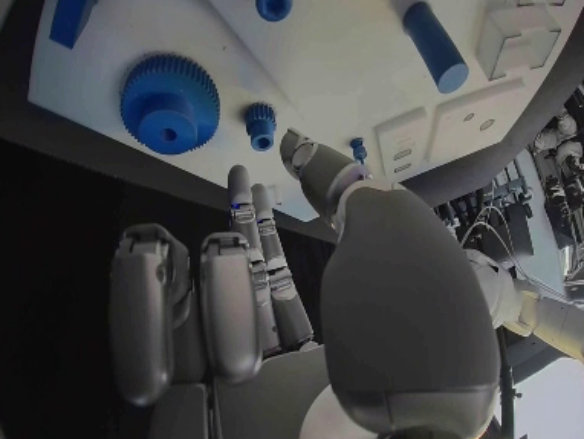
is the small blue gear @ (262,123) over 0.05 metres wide no
